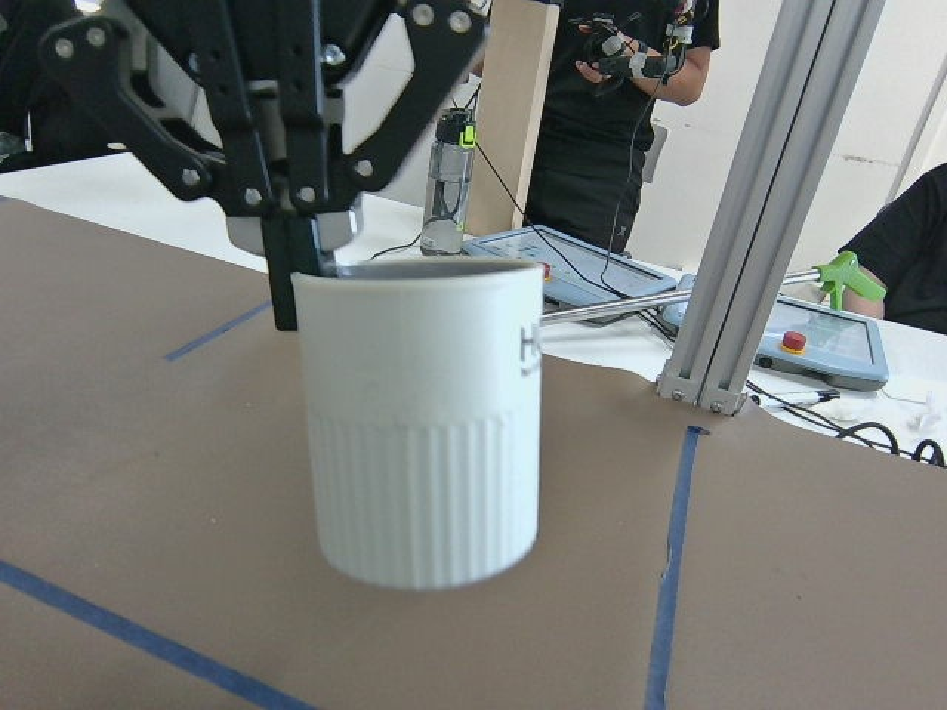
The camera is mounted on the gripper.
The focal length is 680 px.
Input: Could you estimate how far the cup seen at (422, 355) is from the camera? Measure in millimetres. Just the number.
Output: 178
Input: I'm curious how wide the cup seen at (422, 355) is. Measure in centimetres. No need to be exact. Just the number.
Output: 7
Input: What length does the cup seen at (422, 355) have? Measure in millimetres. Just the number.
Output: 103
